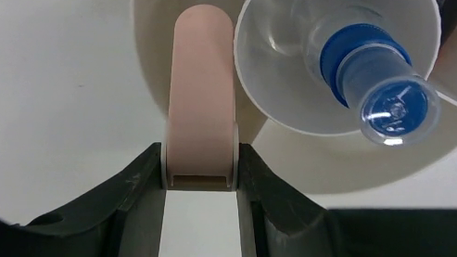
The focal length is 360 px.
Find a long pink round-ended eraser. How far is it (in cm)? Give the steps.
Location: (200, 125)
Opposite edges: (198, 189), (203, 4)
Apparent size = √((203 − 198)² + (189 − 4)²) = 185 px
True size ≈ 7.4 cm
Depth = focal length × true size ÷ apparent size = 360 × 7.4 ÷ 185 = 14.4 cm
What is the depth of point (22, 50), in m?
0.260
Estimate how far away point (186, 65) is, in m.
0.142
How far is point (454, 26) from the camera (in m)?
0.170
